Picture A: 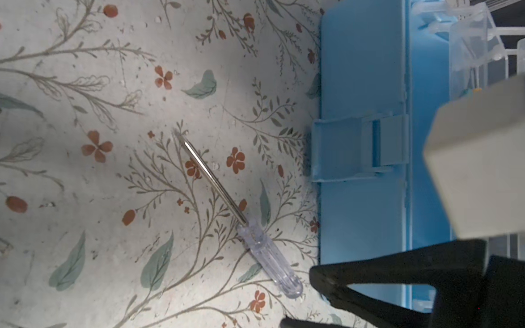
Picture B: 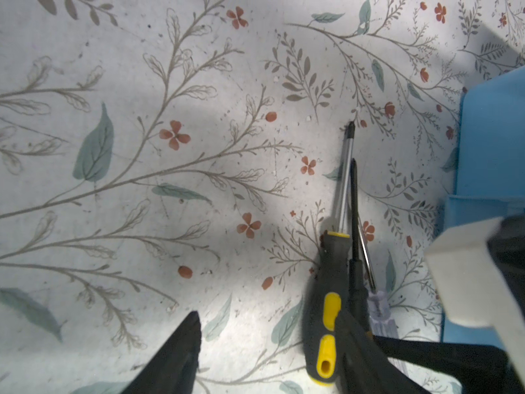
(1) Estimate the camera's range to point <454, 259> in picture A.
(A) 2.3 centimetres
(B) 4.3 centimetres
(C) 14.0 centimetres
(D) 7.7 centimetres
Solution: (C)
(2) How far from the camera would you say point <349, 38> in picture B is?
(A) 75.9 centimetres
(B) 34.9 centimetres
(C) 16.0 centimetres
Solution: (C)
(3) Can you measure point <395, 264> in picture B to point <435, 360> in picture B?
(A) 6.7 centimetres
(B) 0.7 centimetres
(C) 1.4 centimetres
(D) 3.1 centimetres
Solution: (A)
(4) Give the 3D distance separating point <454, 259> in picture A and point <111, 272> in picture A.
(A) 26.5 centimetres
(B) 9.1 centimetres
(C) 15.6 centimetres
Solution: (C)
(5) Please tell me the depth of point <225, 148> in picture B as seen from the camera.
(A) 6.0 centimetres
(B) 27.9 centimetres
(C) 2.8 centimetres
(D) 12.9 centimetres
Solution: (D)
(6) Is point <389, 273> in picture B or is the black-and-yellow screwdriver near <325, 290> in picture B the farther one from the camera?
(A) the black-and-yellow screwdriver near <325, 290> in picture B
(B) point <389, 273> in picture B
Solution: (B)
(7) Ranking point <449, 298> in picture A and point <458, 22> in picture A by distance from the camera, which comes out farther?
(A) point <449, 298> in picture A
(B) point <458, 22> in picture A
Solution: (B)
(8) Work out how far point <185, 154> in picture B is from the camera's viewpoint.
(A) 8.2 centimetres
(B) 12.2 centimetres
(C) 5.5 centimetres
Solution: (B)
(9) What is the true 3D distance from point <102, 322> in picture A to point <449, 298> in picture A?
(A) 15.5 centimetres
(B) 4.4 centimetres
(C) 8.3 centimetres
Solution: (A)
